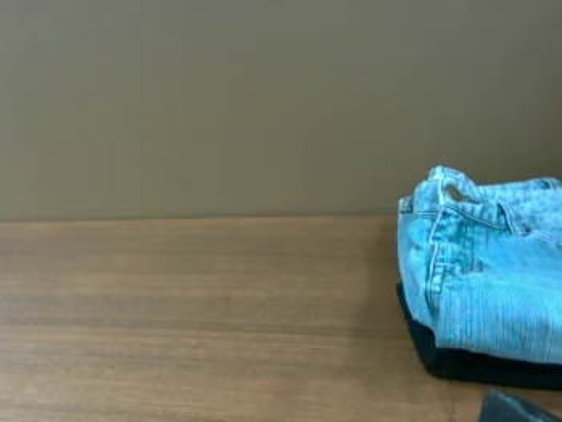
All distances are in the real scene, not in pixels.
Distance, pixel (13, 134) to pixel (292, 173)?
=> 13.6 in
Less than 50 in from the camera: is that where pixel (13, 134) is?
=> yep
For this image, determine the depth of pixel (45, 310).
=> 18.8 in
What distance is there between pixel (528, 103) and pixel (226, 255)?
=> 13.7 in
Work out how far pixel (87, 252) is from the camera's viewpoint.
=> 22.9 in
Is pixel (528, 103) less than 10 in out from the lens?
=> nope
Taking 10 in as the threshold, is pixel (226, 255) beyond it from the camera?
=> yep
